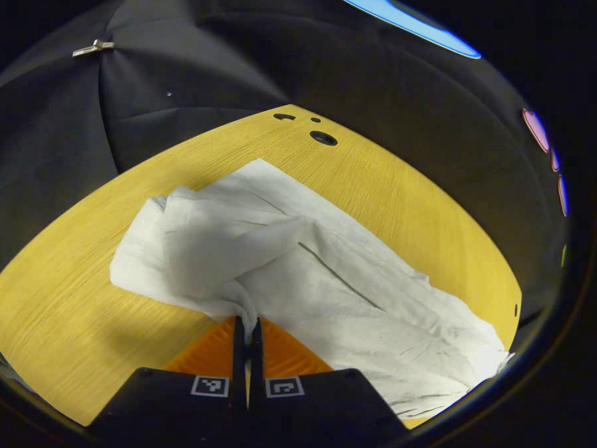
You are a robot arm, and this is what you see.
Can you tell how far the wrinkled white trousers at <316, 284> is from the camera? Reply in plain English.
Answer: The range from the camera to the wrinkled white trousers at <316, 284> is 17.2 centimetres.
How far back from the lens is the spot at <328, 221>? Reply in plain English.
Answer: In camera coordinates, the spot at <328, 221> has a depth of 22.6 centimetres.
Need depth of the spot at <315, 340> from the camera. Reply in plain English.
Answer: The distance from the camera to the spot at <315, 340> is 13.7 centimetres.
Q: distance between the wrinkled white trousers at <316, 284> and the spot at <375, 299>? Reply in plain English.
Answer: The wrinkled white trousers at <316, 284> and the spot at <375, 299> sit about 6.3 centimetres from each other.
At what distance from the camera does the spot at <338, 222> appear? Reply in plain English.
Answer: The spot at <338, 222> lies at roughly 23.1 centimetres from the camera.
